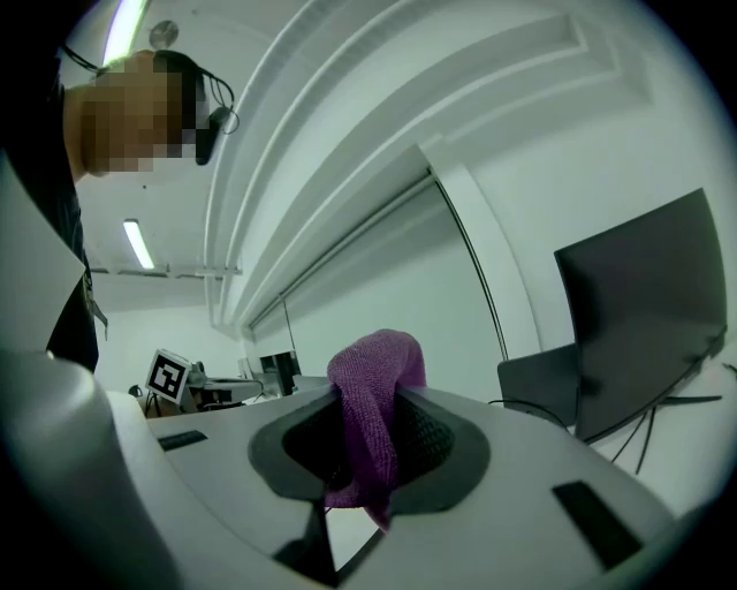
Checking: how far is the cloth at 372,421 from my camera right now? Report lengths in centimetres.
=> around 7.9 centimetres
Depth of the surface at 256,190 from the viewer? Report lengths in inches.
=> around 28.9 inches
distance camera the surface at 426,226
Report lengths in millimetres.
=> around 758 millimetres
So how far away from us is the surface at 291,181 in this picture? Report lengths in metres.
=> around 0.941 metres
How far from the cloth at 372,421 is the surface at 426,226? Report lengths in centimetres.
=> around 81.9 centimetres
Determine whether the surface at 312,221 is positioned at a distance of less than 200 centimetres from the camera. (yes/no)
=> yes
